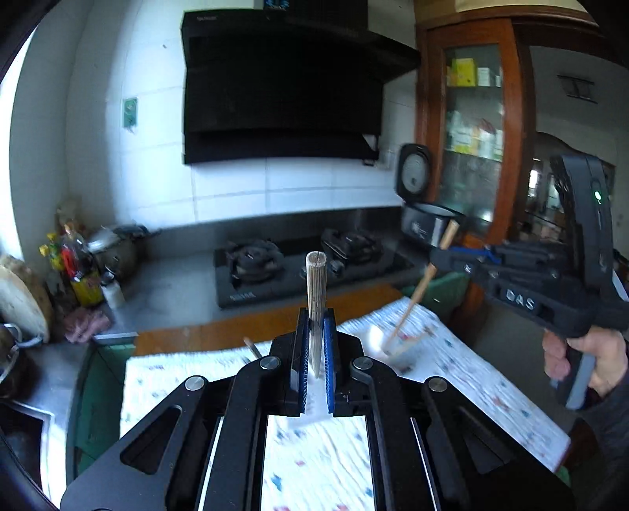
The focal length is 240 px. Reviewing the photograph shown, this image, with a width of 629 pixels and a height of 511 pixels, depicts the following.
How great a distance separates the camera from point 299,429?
33.2 cm

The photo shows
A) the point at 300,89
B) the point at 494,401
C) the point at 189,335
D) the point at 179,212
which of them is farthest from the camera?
the point at 179,212

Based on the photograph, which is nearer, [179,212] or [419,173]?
[179,212]

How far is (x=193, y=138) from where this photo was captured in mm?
773

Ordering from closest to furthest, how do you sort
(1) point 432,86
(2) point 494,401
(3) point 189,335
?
(2) point 494,401 < (3) point 189,335 < (1) point 432,86

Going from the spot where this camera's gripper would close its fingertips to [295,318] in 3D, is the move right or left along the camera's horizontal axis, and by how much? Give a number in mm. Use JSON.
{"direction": "left", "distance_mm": 57}

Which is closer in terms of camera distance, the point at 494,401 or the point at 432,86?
the point at 494,401

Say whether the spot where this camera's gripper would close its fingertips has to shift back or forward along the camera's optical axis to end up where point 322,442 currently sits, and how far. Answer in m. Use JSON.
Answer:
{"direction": "forward", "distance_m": 0.179}

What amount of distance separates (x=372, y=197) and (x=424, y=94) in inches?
27.97

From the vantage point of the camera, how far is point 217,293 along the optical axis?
714 mm

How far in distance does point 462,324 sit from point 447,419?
135.6 cm

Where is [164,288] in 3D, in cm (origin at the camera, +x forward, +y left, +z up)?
(71.4, 52.8, -11.8)

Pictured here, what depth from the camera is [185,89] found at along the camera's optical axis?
648mm

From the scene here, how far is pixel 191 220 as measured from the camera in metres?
0.956

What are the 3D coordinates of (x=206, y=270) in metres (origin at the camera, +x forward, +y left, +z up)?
(0.846, 0.417, -0.061)

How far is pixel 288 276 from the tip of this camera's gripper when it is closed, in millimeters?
716

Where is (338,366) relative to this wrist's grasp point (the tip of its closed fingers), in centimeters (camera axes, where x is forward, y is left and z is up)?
(-5.4, -0.7, -0.3)

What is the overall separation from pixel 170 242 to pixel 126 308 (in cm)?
40.4

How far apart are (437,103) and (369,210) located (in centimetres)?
74.9

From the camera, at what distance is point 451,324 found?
3.861 ft

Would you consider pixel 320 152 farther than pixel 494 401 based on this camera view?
Yes

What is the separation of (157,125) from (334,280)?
37.26 inches

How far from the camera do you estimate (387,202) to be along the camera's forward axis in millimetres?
1338

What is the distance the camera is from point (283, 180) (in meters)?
1.058

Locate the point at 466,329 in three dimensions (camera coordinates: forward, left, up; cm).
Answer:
(110.0, -81.1, -41.0)

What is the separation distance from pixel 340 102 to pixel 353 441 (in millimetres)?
1140

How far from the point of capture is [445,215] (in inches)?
38.26
